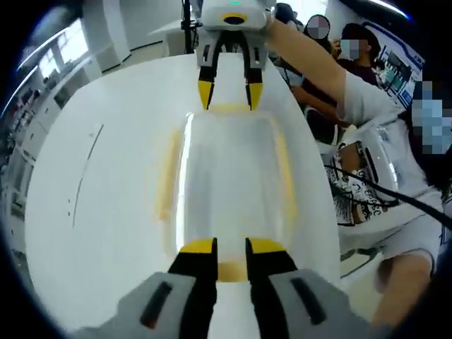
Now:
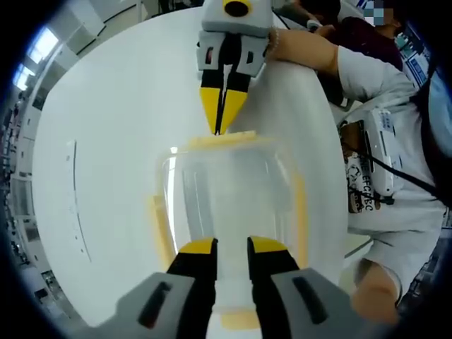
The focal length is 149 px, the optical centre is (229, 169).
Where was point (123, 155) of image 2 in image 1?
[149, 140]
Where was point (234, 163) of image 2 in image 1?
[232, 152]
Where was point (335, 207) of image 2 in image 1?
[319, 195]
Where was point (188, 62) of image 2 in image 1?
hidden
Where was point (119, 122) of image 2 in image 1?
[150, 120]
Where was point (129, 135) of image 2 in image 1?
[157, 129]
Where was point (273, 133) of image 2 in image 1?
[262, 137]
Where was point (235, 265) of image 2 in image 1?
[226, 238]
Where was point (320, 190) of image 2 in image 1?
[302, 178]
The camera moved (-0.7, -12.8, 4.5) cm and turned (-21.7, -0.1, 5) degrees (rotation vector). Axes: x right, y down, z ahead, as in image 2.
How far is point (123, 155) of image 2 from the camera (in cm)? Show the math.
Match in image 1: (149, 140)
Lens distortion: too large to triangulate
Estimated depth ≈ 20.8 cm
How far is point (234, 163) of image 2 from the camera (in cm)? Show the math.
Match in image 1: (232, 152)
Lens distortion: small
Without the rotation = (232, 152) rotated by (21.7, 0.1, -5) degrees = (228, 89)
Parallax in y = 89 - 163 = -74 px
Pixels from centre = 89 - 169 = -80 px
Depth = (focal length × move down - pixels from centre × move ahead) / parallax = (149 × (-12.8) - (-80) × 4.5) / (-74) = (-1907.2 - (-360)) / (-74) = -1547.2 / (-74) = 20.9 cm
